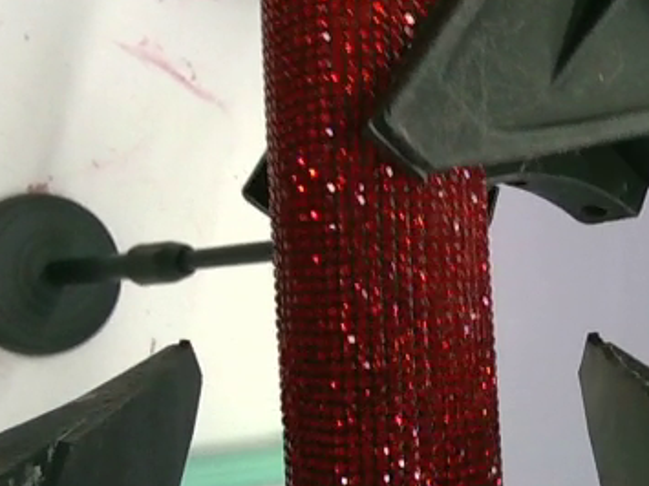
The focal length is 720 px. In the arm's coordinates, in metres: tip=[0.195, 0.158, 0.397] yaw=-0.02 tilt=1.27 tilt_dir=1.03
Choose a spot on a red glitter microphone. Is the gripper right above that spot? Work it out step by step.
Red glitter microphone: at (383, 256)
Going straight down, the gripper lands: left of the picture
Gap right in the picture ≈ -0.034 m (as if seen from straight overhead; perspective puts the point's pixel right of the landing spot)
Gap up in the picture ≈ 0.017 m
Picture right, in the arm's axes = (cos(yaw), sin(yaw)) = (cos(-0.02), sin(-0.02)) = (1.000, -0.020)
Picture up, in the arm's axes = (-sin(yaw), cos(yaw)) = (0.020, 1.000)
Move = gap right × picture right + gap up × picture up = -0.034 × (1.000, -0.020) + 0.017 × (0.020, 1.000) = (-0.034, 0.018) m
New position = tip + move = (0.195, 0.158) + (-0.034, 0.018) = (0.161, 0.176) m
Distance to move = √((-0.034)² + 0.018²) = 0.038 m
Lined up (within 0.02 m)? 0.038 ≥ 0.02, so no
